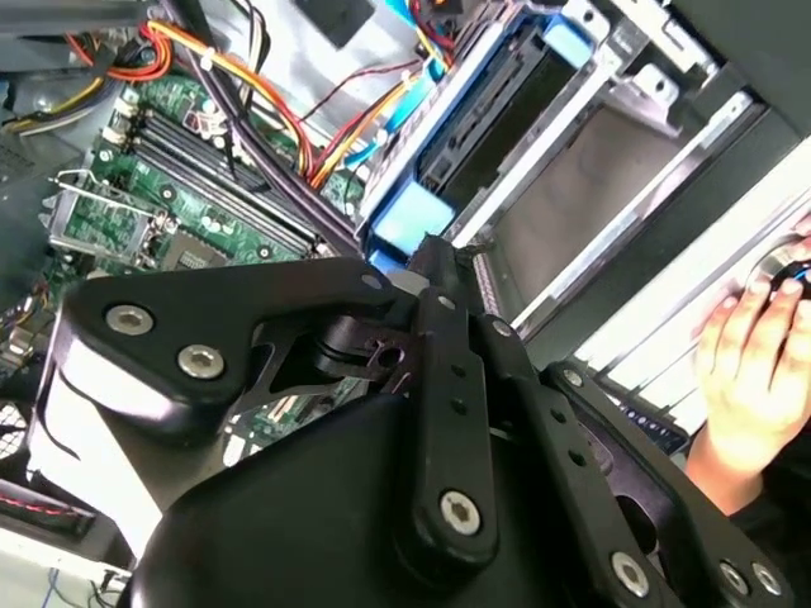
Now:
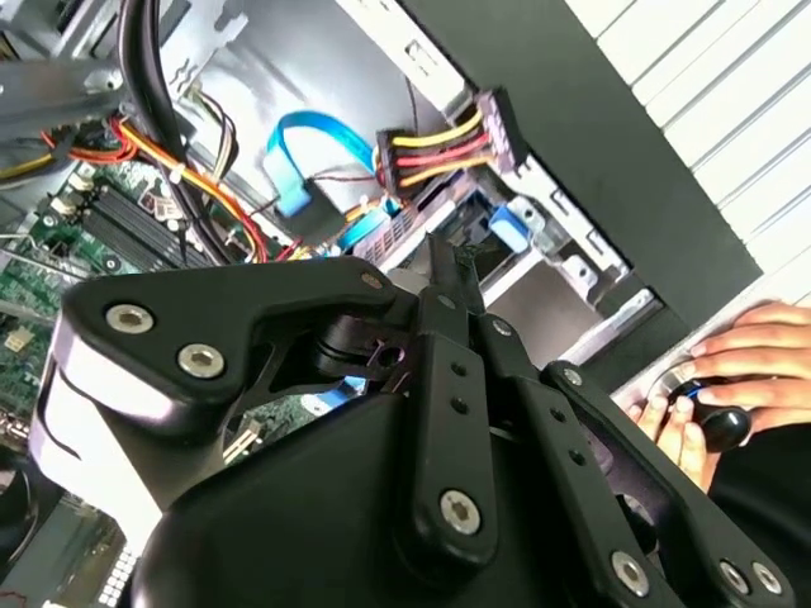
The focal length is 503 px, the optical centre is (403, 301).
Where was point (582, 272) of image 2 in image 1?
[658, 87]
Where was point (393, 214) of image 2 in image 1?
[438, 79]
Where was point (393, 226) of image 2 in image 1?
[439, 88]
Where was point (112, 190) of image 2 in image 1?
[156, 114]
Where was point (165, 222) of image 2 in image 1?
[211, 140]
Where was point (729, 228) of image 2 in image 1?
out of view
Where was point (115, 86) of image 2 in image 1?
out of view
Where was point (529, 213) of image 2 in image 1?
[589, 16]
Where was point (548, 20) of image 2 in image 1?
out of view
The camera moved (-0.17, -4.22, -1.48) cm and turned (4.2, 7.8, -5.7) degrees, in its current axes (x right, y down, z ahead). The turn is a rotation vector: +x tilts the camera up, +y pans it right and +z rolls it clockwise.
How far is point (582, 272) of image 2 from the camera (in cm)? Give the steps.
Same point in image 1: (658, 87)
Lens distortion: small
Corrected for the turn = (658, 87) rotated by (-4.2, -7.8, 5.7) degrees = (588, 161)
Parallax in y = 161 - 272 = -111 px
Pixels from centre = 161 - 301 = -140 px
Depth = (focal length · move down - pixels from centre · move ahead) / parallax = (503 · (-4.22) - (-140) · (-1.48)) / (-111) = (-2122.66 - 207.2) / (-111) = -2329.86 / (-111) = 21.0 cm
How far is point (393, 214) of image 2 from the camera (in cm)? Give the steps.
Same point in image 1: (438, 79)
Lens distortion: small
Corrected for the turn = (438, 79) rotated by (-4.2, -7.8, 5.7) degrees = (389, 123)
Parallax in y = 123 - 214 = -91 px
Pixels from centre = 123 - 301 = -178 px
Depth = (focal length · move down - pixels from centre · move ahead) / parallax = (503 · (-4.22) - (-178) · (-1.48)) / (-91) = (-2122.66 - 263.44) / (-91) = -2386.1 / (-91) = 26.2 cm
